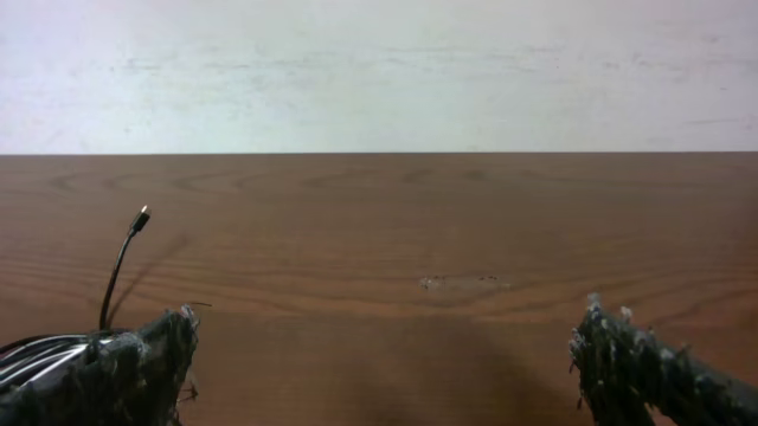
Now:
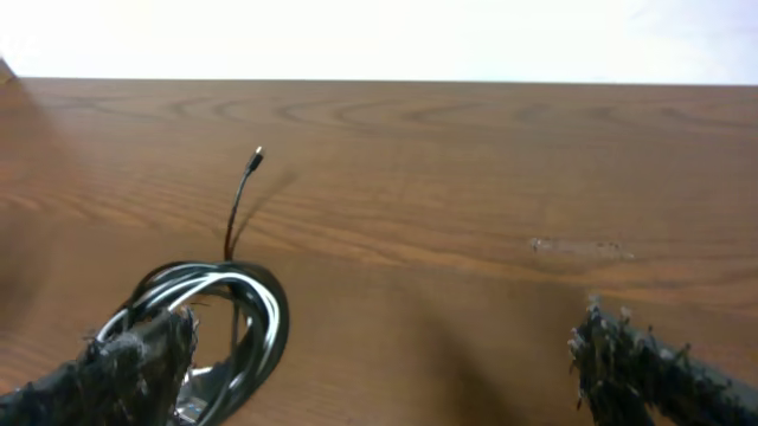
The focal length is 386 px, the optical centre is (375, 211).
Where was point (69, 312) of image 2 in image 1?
out of view
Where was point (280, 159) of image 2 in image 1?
[173, 225]
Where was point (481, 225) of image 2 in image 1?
[376, 271]
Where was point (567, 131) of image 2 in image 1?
[448, 190]
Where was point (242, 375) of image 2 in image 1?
out of view
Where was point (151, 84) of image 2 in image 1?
[27, 160]
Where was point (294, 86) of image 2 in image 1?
[194, 160]
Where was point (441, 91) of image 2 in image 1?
[338, 162]
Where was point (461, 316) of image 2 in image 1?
[359, 356]
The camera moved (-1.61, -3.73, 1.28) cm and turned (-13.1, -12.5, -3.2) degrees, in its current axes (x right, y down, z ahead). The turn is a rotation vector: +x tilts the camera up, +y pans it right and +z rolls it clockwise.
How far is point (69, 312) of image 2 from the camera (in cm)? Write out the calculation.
Match in image 1: out of view, so can't triangulate
Depth by eye ≈ 34.2 cm
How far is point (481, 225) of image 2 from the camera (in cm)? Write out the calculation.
Match in image 1: (376, 271)
Lens distortion: small
Without the rotation = (376, 271) rotated by (13.1, 12.5, 3.2) degrees = (461, 185)
Disparity in y = 185 − 225 = -40 px
Pixels from centre = 185 − 211 = -26 px
Depth = (focal length × move down − pixels from centre × move ahead) ÷ disparity = (386 × (-3.73) − (-26) × 1.28) ÷ (-40) = (-1439.78 − (-33.28)) ÷ (-40) = -1406.5 ÷ (-40) = 35.2 cm
